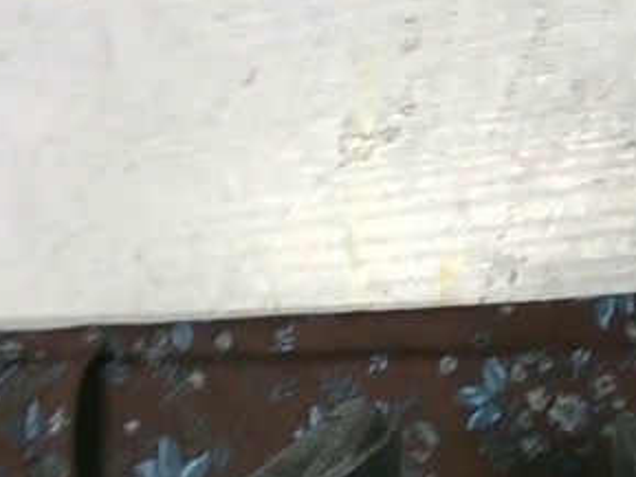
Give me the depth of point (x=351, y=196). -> 20.6 cm
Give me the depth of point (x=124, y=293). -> 22.7 cm
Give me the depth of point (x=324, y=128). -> 20.9 cm
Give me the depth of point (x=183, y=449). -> 20.5 cm
